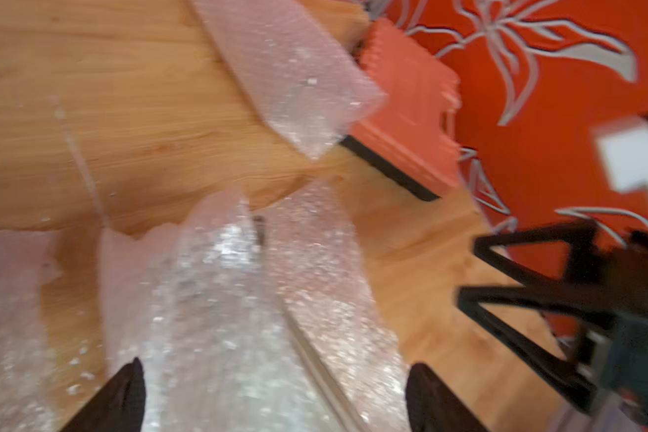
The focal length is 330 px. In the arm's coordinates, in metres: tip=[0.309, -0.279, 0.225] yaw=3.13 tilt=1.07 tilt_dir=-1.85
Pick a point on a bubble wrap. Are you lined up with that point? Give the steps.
Bubble wrap: at (307, 86)
Spot straight below the gripper: (159, 395)
Gap right in the picture ≈ 0.089 m
Gap up in the picture ≈ 0.259 m
Picture right, in the arm's axes = (cos(yaw), sin(yaw)) = (cos(3.13), sin(3.13)) = (-1.000, 0.012)
Picture up, in the arm's axes = (-sin(yaw), cos(yaw)) = (-0.012, -1.000)
Move = gap right · picture right + gap up · picture up = 0.089 · (-1.000, 0.012) + 0.259 · (-0.012, -1.000) = (-0.092, -0.258) m
Goal = tip + move = (0.309, -0.279) + (-0.092, -0.258) = (0.217, -0.537) m
Distance to move = √((-0.092)² + (-0.258)²) = 0.274 m
Lined up (within 0.02 m)? 0.274 ≥ 0.02, so no
